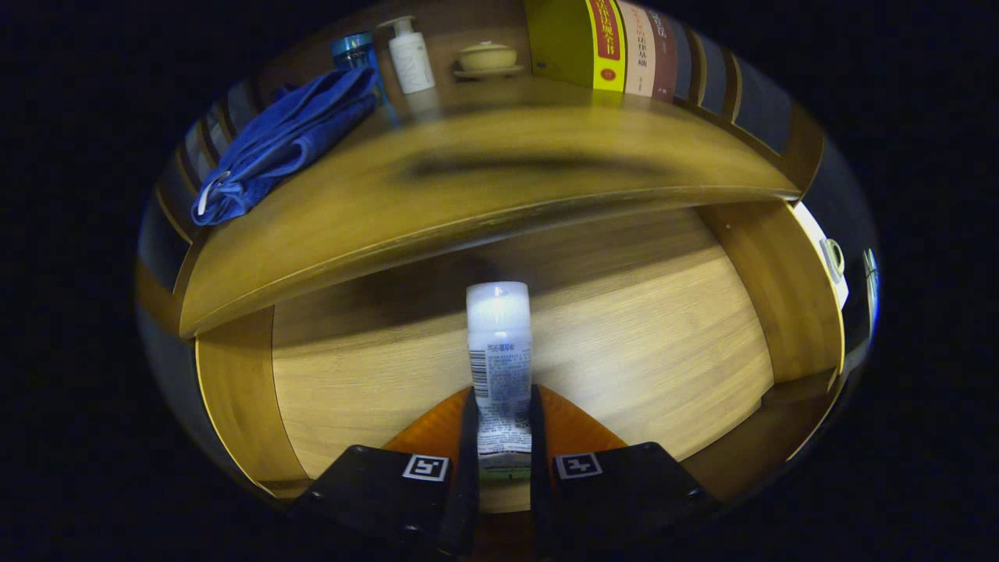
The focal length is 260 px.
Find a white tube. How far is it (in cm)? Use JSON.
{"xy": [499, 351], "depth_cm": 10.7}
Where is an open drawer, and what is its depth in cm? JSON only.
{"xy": [624, 328], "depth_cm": 14.5}
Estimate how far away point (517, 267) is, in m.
0.163
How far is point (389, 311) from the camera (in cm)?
15.6
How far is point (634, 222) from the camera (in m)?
0.175
